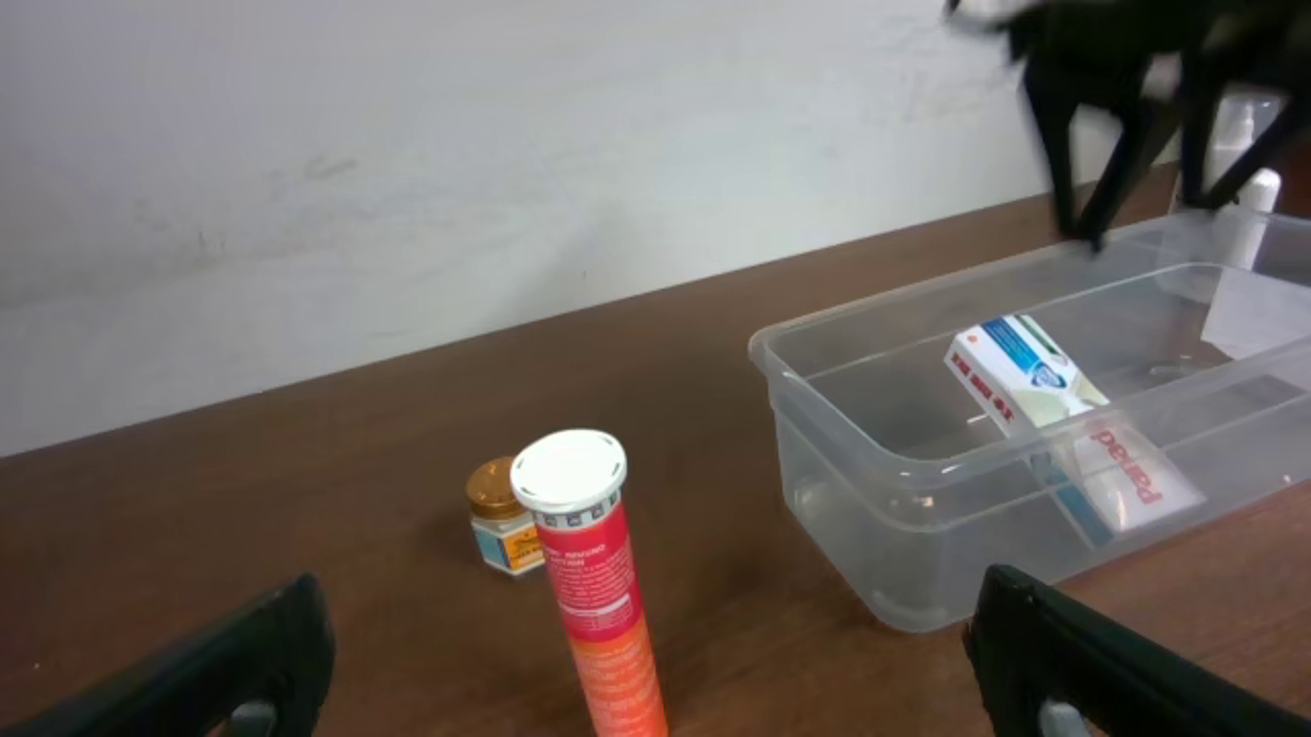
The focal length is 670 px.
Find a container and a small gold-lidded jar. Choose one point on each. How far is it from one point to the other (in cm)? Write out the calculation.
Container: at (922, 500), depth ≈ 24.3 cm
Small gold-lidded jar: at (498, 514), depth ≈ 33.1 cm
Gap in the image plane ≈ 17.8 cm
Depth gap = 33.1 - 24.3 = 8.8 cm
Distance = √(gap in the image plane² + depth gap²) = √(17.8² + 8.8²) = 19.9 cm
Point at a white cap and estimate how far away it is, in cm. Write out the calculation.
Pixel: (566, 471)
Opposite edges: (513, 482), (626, 459)
Apparent size = √((626 - 513)² + (482 - 459)²) = 115 px
Physical size ≈ 3.1 cm
Distance = focal length × physical size / apparent size = 670 × 3.1 / 115 = 18.1 cm
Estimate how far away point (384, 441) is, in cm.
48.6
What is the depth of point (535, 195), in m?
0.59
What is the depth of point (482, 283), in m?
0.61
